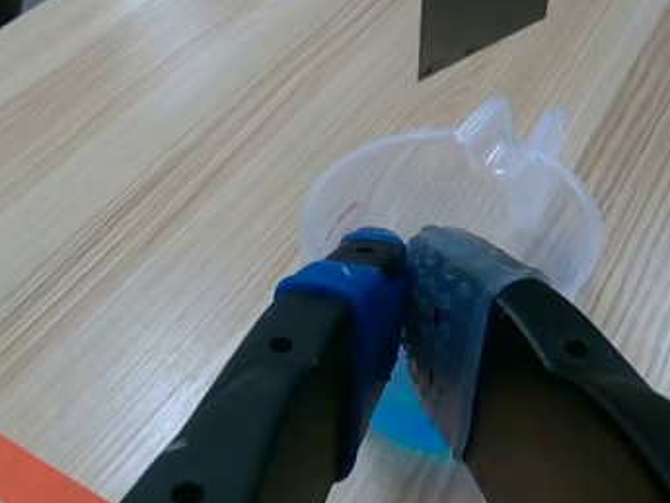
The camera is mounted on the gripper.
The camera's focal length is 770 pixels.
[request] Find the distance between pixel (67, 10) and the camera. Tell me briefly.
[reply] Looking through the camera, pixel (67, 10) is about 55.3 cm away.
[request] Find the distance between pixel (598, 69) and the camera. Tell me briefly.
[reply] Looking through the camera, pixel (598, 69) is about 45.3 cm away.
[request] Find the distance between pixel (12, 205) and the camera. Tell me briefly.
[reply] Looking through the camera, pixel (12, 205) is about 39.7 cm away.
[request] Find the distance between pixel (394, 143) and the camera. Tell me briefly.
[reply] Looking through the camera, pixel (394, 143) is about 27.0 cm away.
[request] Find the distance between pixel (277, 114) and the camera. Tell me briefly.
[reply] Looking through the camera, pixel (277, 114) is about 44.0 cm away.
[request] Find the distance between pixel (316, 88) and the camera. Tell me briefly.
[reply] Looking through the camera, pixel (316, 88) is about 45.7 cm away.
